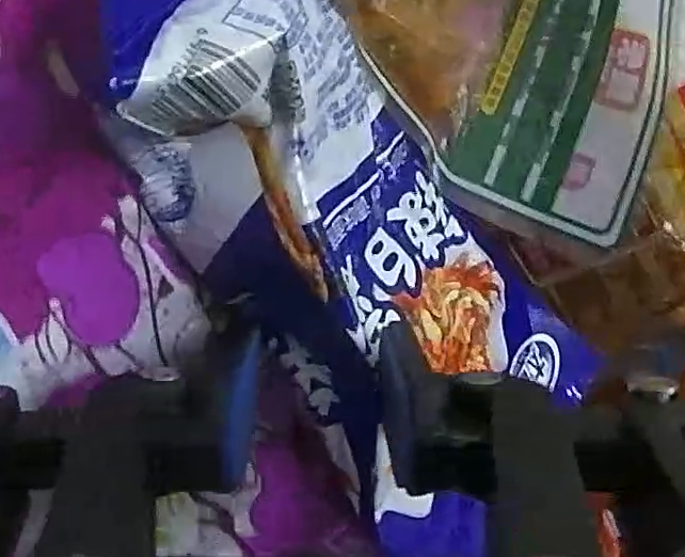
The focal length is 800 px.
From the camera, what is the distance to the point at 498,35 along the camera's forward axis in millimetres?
222

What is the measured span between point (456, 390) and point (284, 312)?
4.9cm

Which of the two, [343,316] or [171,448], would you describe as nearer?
[171,448]

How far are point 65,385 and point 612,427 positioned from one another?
94mm

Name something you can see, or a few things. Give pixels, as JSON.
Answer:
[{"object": "blue noodle packet", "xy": [410, 275]}, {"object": "clear green-labelled packet", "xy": [495, 19]}]

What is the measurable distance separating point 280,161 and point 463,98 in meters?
0.092

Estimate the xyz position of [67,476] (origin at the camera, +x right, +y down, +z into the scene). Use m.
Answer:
(-0.029, 0.022, 0.080)

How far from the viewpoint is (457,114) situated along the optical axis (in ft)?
0.721

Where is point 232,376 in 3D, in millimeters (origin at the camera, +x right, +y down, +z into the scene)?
(-16, 14, 113)

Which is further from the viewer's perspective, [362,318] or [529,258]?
[529,258]

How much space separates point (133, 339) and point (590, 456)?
0.293ft

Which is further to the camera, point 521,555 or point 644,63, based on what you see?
point 644,63

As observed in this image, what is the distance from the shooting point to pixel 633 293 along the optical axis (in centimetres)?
24.1

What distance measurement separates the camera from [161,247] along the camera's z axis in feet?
0.507

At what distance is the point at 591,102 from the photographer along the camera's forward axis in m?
0.216

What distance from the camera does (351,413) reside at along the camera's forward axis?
152mm

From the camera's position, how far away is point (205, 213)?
0.146m

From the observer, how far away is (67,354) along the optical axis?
0.140m
